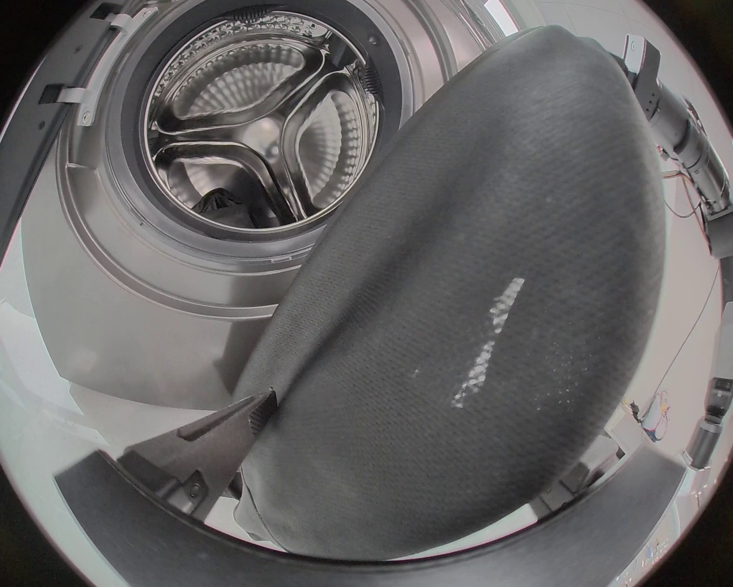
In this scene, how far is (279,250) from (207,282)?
0.284ft

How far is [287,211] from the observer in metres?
0.435

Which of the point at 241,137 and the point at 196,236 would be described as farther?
the point at 241,137

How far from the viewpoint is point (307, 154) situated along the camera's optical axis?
1.260 ft

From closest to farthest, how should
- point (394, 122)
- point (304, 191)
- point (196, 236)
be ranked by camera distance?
point (196, 236) → point (394, 122) → point (304, 191)

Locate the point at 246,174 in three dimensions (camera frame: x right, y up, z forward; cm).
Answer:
(-25.5, 25.3, 34.6)

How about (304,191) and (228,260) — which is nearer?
(228,260)

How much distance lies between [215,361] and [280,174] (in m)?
0.388

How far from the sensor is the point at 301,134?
34.7 cm

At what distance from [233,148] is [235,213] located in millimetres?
179

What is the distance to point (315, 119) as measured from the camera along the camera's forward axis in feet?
1.139

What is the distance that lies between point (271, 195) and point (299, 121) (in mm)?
174

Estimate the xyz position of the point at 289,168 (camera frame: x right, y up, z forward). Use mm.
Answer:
(-169, 275, 378)

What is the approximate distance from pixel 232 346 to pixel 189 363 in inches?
2.80

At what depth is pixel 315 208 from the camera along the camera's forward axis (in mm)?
474

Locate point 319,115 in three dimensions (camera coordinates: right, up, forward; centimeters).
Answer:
(-10.3, 39.9, 34.6)

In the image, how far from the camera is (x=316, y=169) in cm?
42.1

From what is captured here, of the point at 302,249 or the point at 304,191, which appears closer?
the point at 302,249

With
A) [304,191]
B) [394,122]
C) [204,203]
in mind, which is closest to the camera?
[394,122]

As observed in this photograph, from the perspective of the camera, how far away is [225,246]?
169 mm

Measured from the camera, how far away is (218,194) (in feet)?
0.925

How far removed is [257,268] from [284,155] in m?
0.318

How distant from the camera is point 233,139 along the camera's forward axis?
0.956 ft
